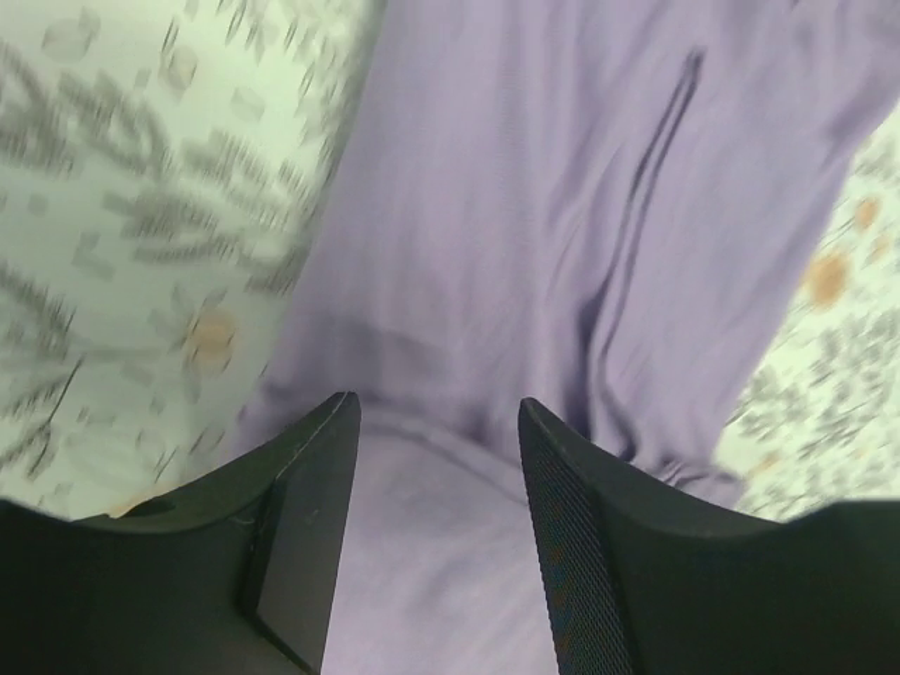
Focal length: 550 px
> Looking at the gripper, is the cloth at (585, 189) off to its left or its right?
right
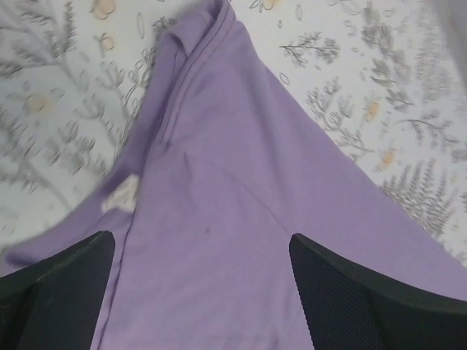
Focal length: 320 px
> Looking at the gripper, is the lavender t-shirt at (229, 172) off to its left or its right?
right
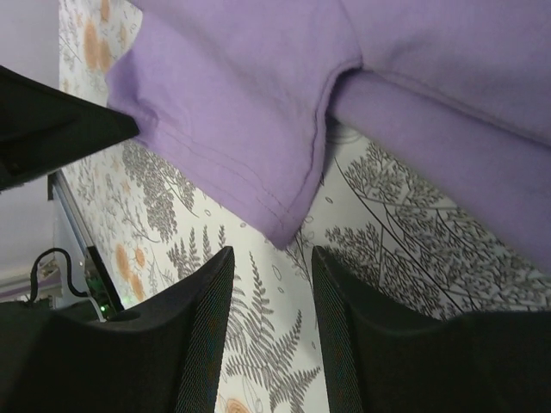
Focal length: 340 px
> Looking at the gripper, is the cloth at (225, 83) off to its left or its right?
left
